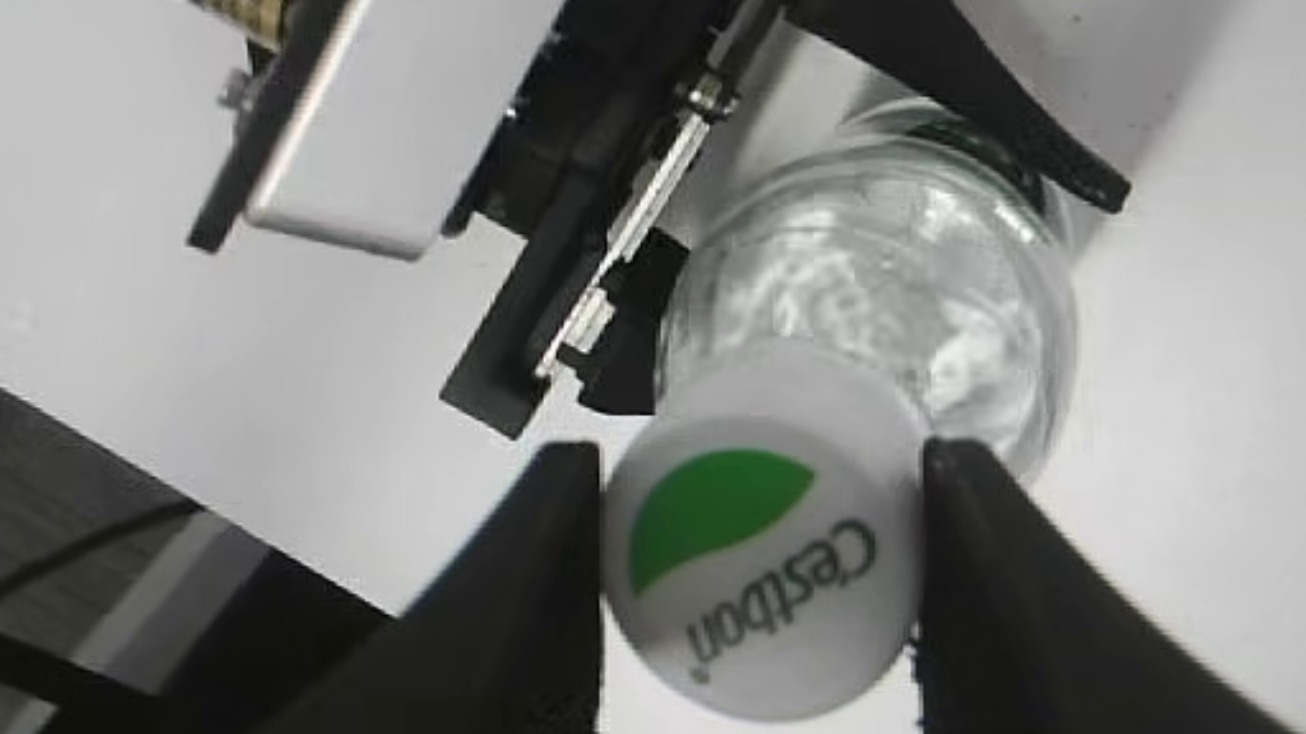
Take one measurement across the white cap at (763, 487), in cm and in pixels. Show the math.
Actual size ≈ 3.3 cm
Edges: (759, 717), (766, 345)
Size in the image = sqrt((766 - 759)^2 + (717 - 345)^2) = 372 px
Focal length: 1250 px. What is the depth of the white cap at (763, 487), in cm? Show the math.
Distance from the camera = focal length * actual size / size in the image = 1250 * 3.3 / 372 = 11.1 cm
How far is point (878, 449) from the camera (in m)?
0.109
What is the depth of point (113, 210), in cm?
33.3
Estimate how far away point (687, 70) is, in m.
0.210
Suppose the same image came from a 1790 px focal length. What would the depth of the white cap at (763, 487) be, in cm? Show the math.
Distance from the camera = focal length * actual size / size in the image = 1790 * 3.3 / 372 = 15.9 cm
